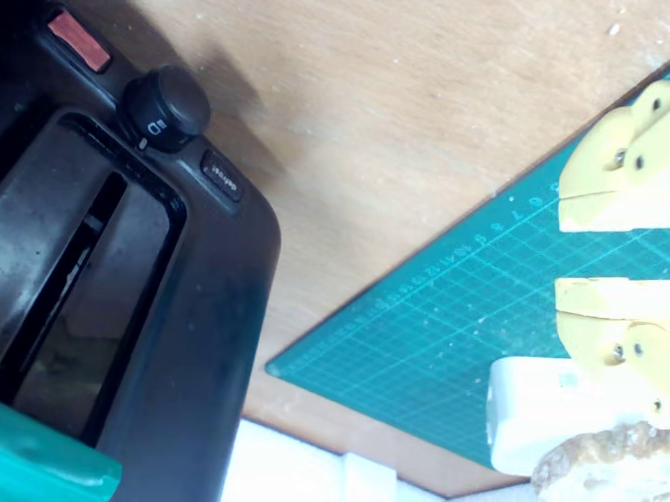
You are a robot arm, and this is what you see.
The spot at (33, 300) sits 18.1 cm from the camera.
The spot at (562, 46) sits 26.6 cm from the camera.
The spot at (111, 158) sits 23.0 cm from the camera.
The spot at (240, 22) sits 27.4 cm from the camera.
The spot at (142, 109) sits 23.7 cm from the camera.
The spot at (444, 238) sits 37.3 cm from the camera.
